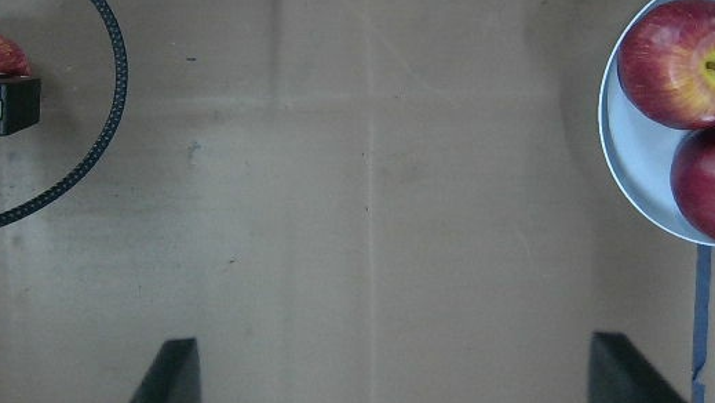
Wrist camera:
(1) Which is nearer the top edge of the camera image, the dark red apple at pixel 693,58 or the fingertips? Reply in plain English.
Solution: The dark red apple at pixel 693,58 is closer to the top edge than the fingertips.
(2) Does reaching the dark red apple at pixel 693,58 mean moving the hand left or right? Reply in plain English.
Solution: Right.
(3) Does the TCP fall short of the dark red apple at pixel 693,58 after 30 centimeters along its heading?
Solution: no
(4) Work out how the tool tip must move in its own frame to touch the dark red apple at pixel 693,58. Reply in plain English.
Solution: Move the gripper 18.5 centimeters to the right, 7.2 centimeters up and 21.1 centimeters forward.
